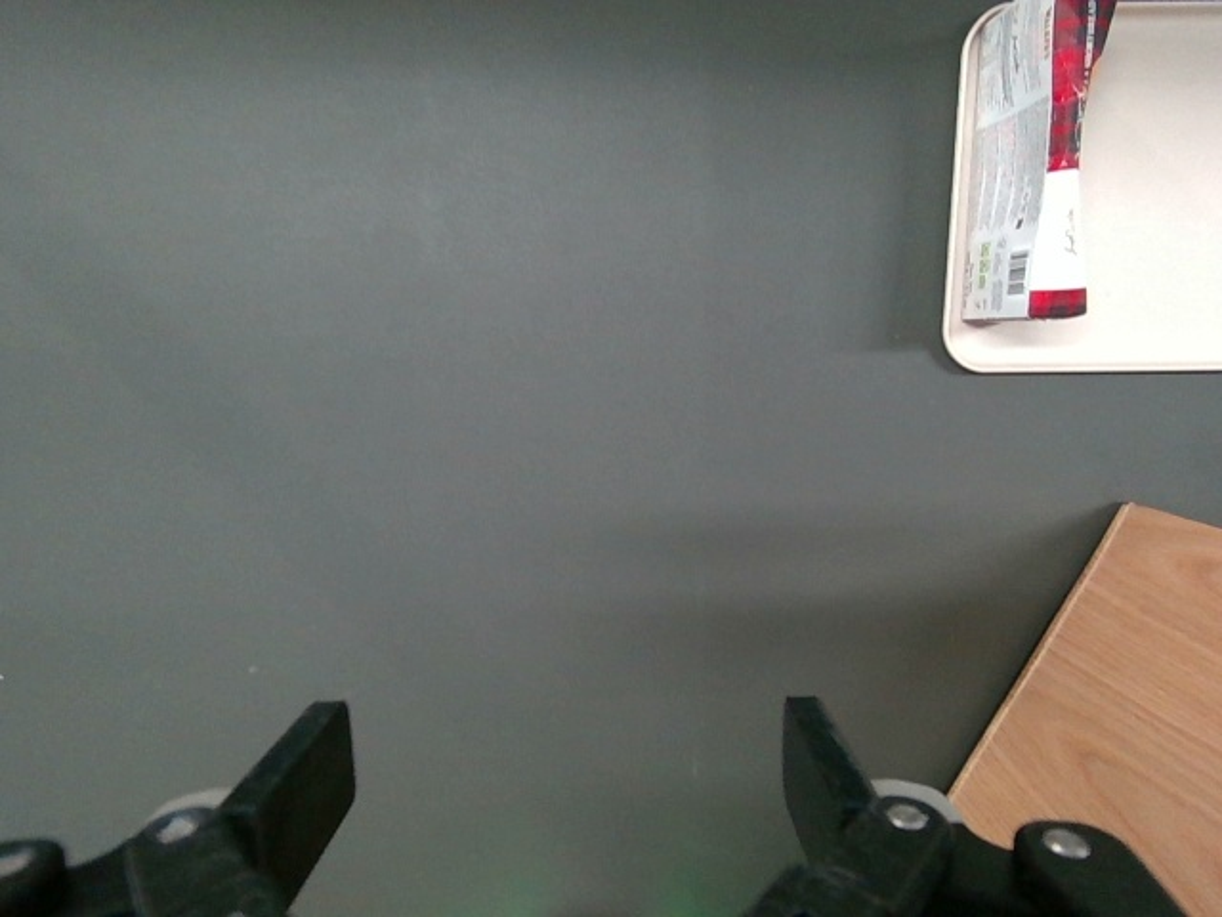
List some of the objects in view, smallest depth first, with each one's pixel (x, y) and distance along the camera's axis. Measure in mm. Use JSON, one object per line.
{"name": "red white package", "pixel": [1037, 60], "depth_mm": 476}
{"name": "wooden board", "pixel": [1114, 723], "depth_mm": 523}
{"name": "white tray", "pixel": [1152, 161], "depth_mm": 561}

